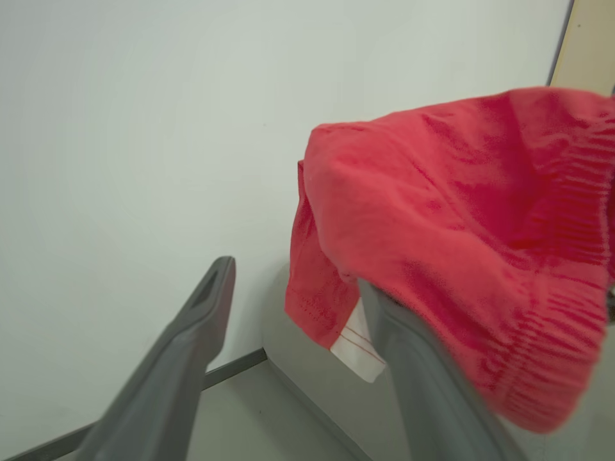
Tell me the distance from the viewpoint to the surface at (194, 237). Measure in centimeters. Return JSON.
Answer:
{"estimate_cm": 57.1}
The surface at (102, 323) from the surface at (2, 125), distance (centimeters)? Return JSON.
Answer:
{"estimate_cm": 32.6}
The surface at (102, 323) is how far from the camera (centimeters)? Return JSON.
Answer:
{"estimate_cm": 51.3}
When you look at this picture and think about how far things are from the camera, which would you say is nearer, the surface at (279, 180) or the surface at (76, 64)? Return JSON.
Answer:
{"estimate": "surface at (76, 64)"}
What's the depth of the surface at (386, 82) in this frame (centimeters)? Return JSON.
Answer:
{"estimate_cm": 74.8}
